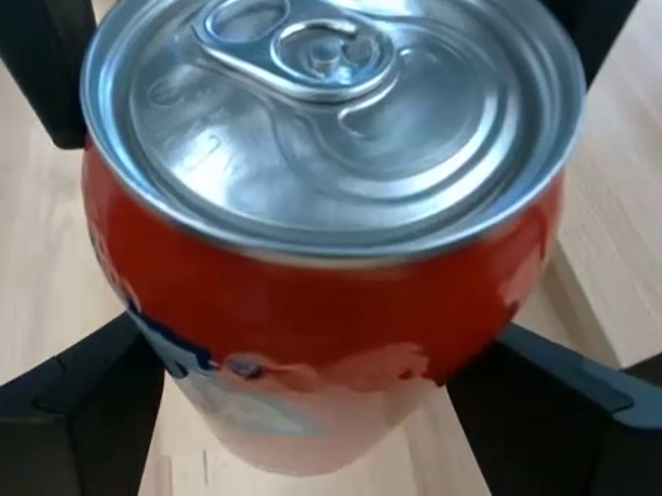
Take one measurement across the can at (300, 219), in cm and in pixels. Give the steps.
Physical size ≈ 5.7 cm
Endpoints: (89, 219), (557, 219)
Size in pixels = 557 − 89 = 468 px
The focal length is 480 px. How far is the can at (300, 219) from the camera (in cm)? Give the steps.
Depth = focal length × physical size ÷ size in pixels = 480 × 5.7 ÷ 468 = 5.8 cm
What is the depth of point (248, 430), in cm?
8.4
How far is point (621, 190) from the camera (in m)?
0.204
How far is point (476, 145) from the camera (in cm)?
5.2
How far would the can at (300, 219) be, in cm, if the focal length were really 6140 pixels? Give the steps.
Depth = focal length × physical size ÷ size in pixels = 6140 × 5.7 ÷ 468 = 74.8 cm
